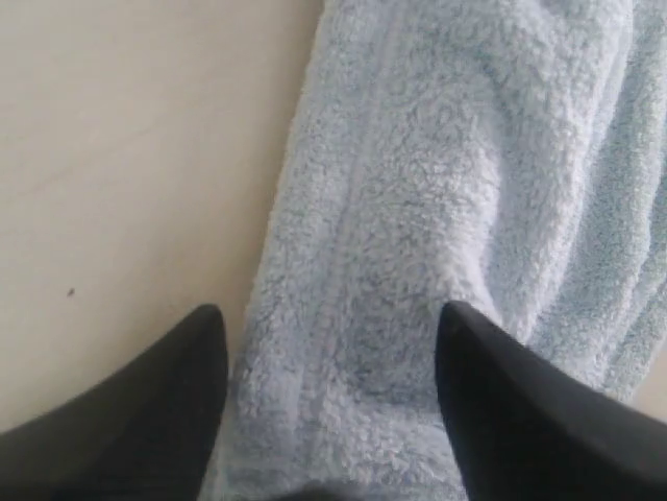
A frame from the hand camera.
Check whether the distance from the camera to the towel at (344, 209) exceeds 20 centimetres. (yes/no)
No.

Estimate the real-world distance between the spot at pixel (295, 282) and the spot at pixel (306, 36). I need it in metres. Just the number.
0.066

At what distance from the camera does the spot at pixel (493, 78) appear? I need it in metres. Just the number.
0.145

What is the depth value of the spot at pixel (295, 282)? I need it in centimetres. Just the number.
13.7

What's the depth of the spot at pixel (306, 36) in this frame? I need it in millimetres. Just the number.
137

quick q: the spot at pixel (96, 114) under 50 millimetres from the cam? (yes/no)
No.

